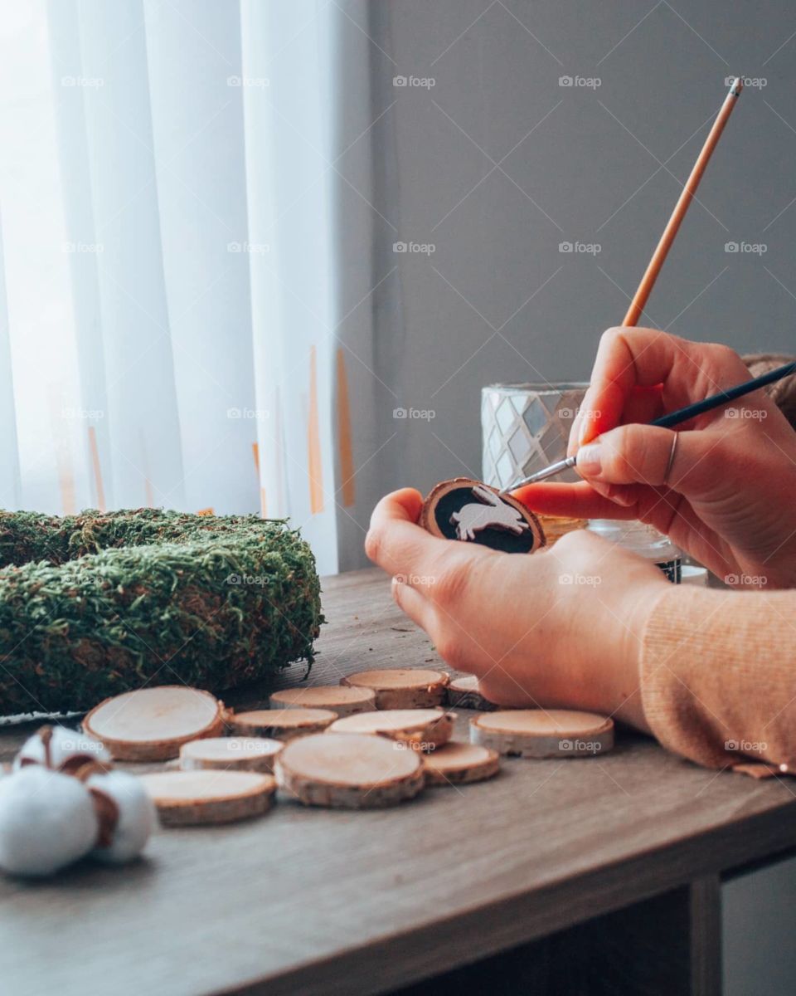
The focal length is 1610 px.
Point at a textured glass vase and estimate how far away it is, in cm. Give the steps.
Pixel: (526, 428)
Edges: (483, 480), (565, 383)
Span in pixels = √((565 - 483)² + (480 - 383)²) = 127 px
True span ≈ 5.7 cm
Depth = focal length · true span / span in pixels = 1610 · 5.7 / 127 = 72.3 cm
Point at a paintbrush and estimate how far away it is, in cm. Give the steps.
Pixel: (652, 277)
Edges: (572, 465), (740, 76)
Span in pixels = √((740 - 572)² + (465 - 76)²) = 424 px
True span ≈ 17.0 cm
Depth = focal length · true span / span in pixels = 1610 · 17.0 / 424 = 64.6 cm
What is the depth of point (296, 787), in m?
0.448
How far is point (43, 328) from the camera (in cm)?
84.3
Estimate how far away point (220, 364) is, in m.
0.916
